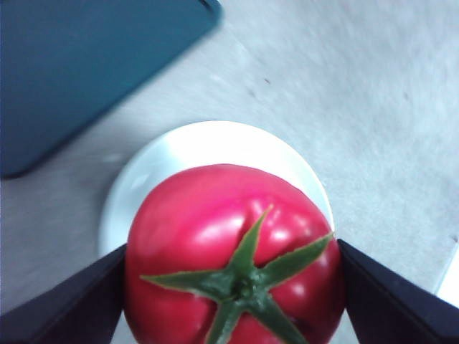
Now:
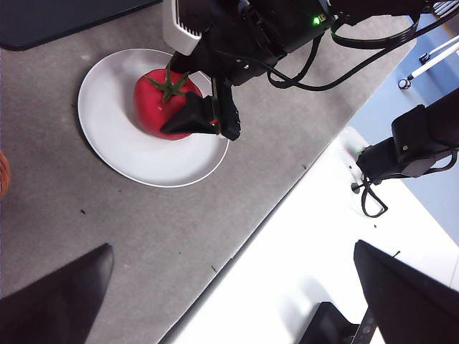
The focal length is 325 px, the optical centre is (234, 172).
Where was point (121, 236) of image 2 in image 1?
out of view
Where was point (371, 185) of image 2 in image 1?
out of view
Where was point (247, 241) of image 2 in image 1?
out of view
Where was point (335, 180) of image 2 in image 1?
out of view
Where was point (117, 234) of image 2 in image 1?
out of view
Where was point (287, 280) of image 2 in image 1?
out of view
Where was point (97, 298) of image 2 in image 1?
on the gripper
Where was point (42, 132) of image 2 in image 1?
hidden
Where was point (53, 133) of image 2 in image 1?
hidden
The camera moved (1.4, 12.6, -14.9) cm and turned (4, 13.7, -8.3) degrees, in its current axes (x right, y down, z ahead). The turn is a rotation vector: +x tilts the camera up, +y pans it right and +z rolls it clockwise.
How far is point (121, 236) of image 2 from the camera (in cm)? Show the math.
Same point in image 1: out of view, so can't triangulate
Estimated depth ≈ 35.2 cm
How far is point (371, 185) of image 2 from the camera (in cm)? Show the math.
Same point in image 1: out of view, so can't triangulate
Estimated depth ≈ 56.9 cm
